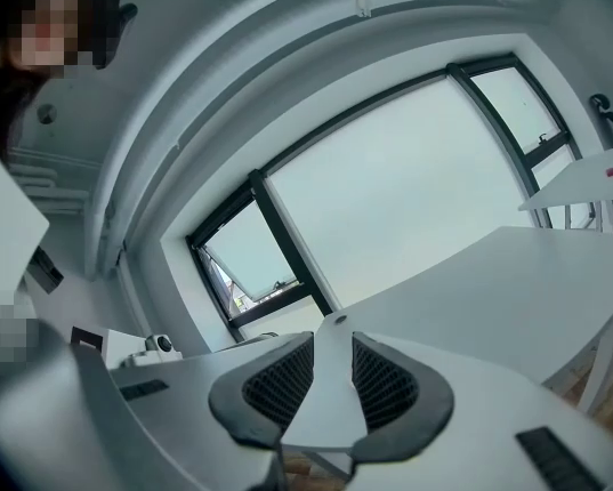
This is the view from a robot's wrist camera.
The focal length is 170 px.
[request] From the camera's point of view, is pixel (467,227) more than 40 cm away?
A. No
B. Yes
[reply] B.
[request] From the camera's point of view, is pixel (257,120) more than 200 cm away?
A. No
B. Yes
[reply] A.
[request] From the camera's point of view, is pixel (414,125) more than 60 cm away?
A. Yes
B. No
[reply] A.
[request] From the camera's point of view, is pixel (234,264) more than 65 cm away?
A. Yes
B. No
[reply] A.
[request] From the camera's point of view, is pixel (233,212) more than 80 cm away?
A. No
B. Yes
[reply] B.
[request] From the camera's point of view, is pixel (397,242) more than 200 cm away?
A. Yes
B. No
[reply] B.
